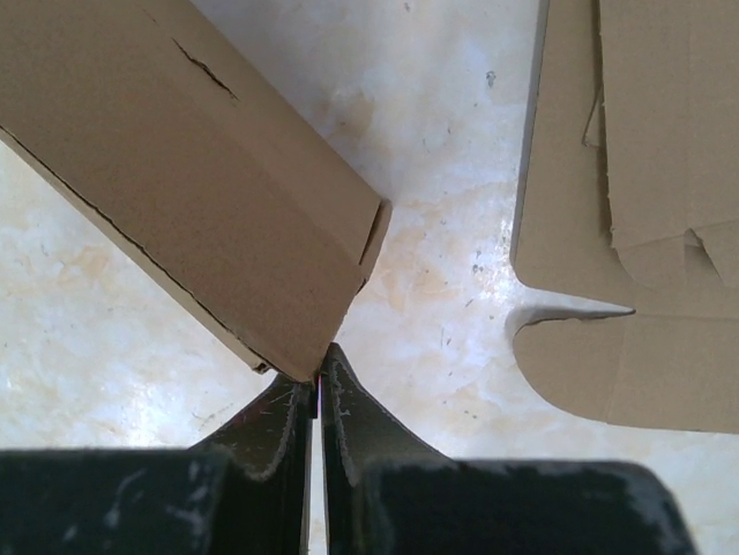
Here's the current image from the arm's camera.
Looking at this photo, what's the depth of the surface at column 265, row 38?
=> It's roughly 21.1 centimetres from the lens.
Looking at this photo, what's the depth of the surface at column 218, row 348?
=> It's roughly 27.2 centimetres from the lens.
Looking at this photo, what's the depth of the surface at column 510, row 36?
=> It's roughly 20.3 centimetres from the lens.
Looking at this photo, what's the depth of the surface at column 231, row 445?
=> It's roughly 7.4 centimetres from the lens.
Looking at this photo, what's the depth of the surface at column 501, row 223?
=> It's roughly 23.2 centimetres from the lens.
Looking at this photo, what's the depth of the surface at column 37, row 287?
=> It's roughly 26.9 centimetres from the lens.
